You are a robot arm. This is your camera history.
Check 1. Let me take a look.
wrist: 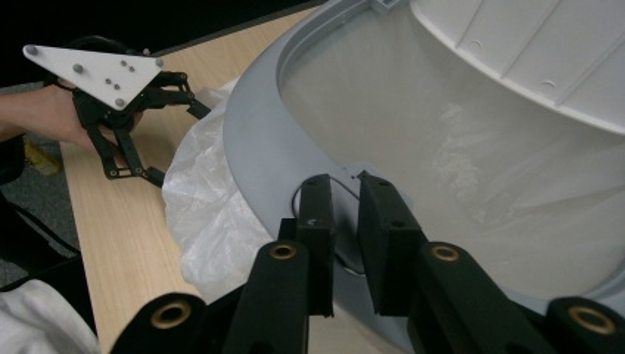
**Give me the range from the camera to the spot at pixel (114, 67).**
26.2 centimeters, roughly.

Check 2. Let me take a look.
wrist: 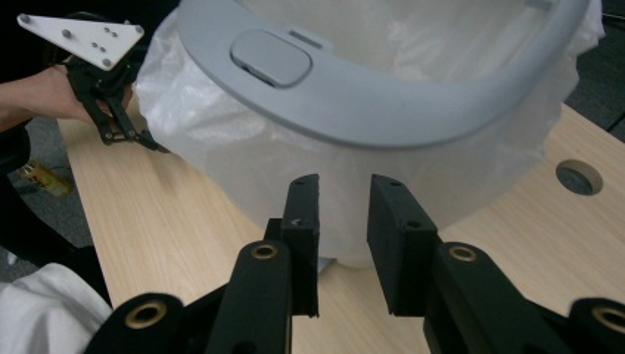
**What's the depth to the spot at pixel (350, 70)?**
The spot at pixel (350, 70) sits about 13.0 centimeters away.

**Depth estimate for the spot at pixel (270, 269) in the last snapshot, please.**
It's roughly 6.3 centimeters from the lens.

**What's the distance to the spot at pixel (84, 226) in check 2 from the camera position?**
About 107.8 centimeters.

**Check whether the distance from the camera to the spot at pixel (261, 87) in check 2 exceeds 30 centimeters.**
No

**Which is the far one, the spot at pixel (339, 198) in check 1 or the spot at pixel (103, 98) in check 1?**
That's the spot at pixel (103, 98) in check 1.

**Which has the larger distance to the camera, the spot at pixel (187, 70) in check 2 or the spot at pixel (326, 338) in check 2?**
The spot at pixel (326, 338) in check 2 is more distant.

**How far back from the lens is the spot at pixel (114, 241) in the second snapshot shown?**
It's 36.8 centimeters away.

